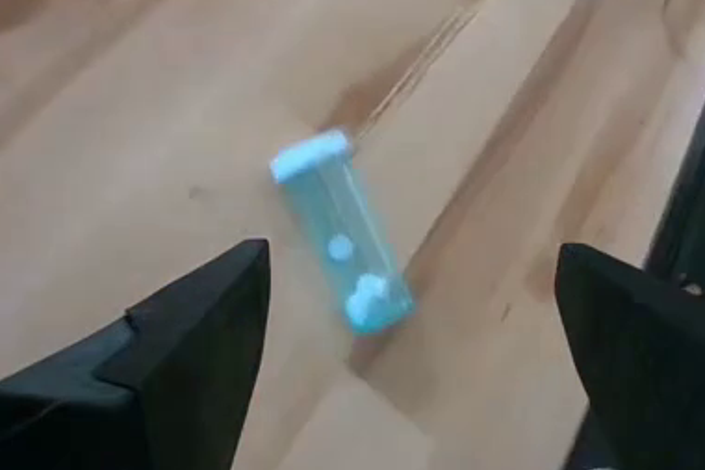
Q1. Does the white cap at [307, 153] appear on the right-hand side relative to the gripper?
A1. No

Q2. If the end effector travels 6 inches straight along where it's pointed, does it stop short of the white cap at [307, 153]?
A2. No

